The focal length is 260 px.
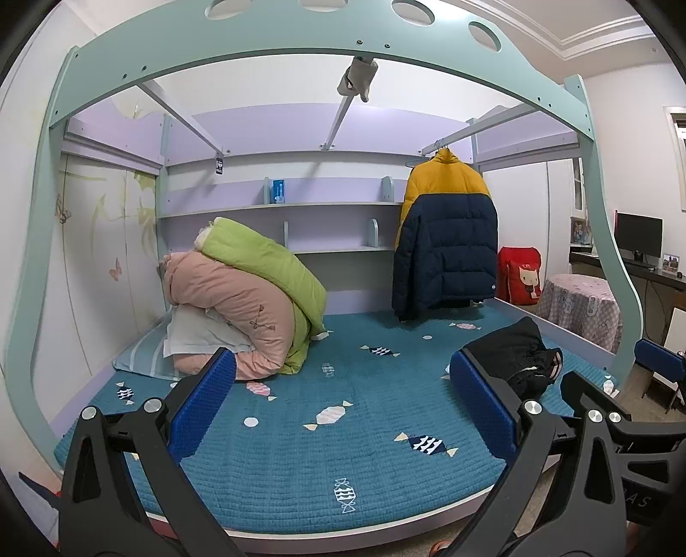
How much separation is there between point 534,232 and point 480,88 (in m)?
1.935

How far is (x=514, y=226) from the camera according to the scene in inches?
106.77

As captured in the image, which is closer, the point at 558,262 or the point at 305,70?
the point at 305,70

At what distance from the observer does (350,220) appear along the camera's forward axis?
2.387m

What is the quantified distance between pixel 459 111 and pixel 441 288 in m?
1.953

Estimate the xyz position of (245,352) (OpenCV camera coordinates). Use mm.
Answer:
(-578, 434, 1439)

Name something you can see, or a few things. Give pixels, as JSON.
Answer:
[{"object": "covered round table", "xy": [579, 309]}, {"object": "blue bed mat", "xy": [343, 411]}, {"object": "crumpled black garment", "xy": [517, 354]}]

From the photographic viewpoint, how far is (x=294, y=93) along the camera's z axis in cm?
202.9

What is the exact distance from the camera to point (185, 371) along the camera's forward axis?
4.310 ft

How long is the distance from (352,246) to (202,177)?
5.193 feet

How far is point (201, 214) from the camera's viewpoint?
2.163 meters

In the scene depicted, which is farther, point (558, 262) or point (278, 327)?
point (558, 262)

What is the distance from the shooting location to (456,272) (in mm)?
2102

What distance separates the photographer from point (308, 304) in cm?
177.9

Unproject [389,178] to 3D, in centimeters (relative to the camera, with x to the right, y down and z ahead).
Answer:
(41.1, -92.4, 231.5)

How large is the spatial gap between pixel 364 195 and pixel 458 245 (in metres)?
0.969

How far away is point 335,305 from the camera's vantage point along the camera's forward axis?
255.2 centimetres
